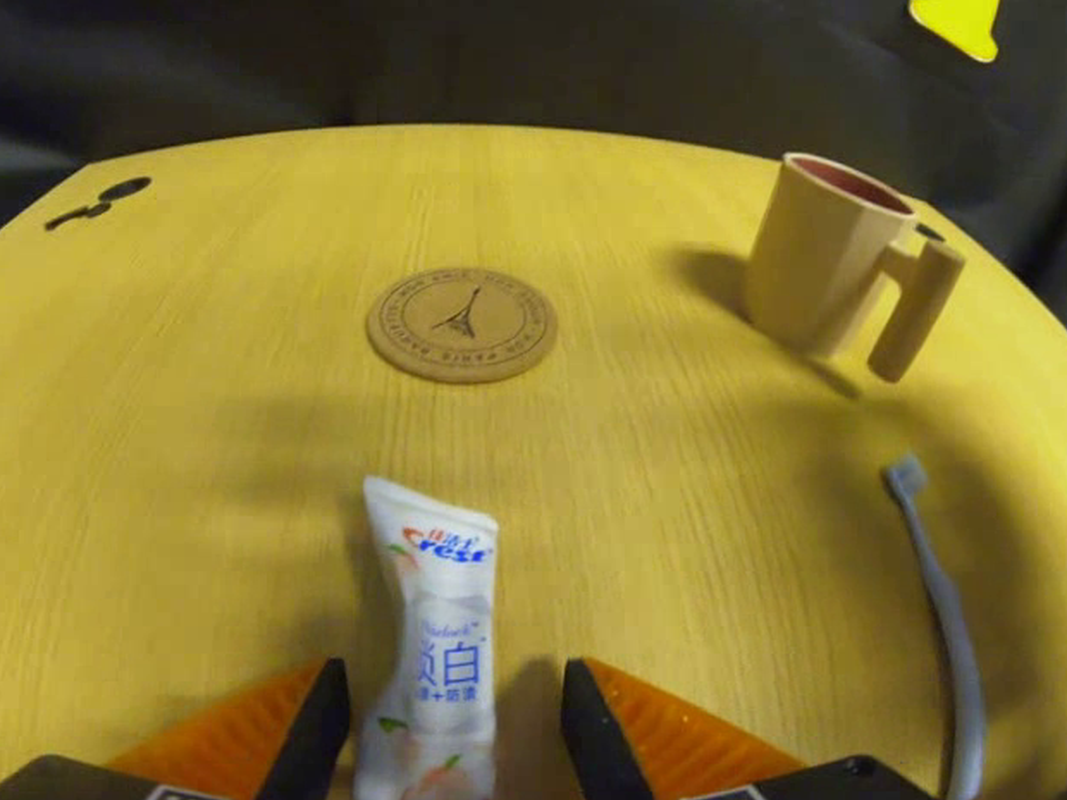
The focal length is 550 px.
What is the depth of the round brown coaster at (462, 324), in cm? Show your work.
Actual span ≈ 9.0 cm
Opposite edges: (367, 326), (555, 326)
Span in the image = 555 − 367 = 188 px
Distance from the camera = focal length × actual span / span in the image = 550 × 9.0 / 188 = 26.3 cm
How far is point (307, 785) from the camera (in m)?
0.091
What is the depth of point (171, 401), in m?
0.220
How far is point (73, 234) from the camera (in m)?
0.340
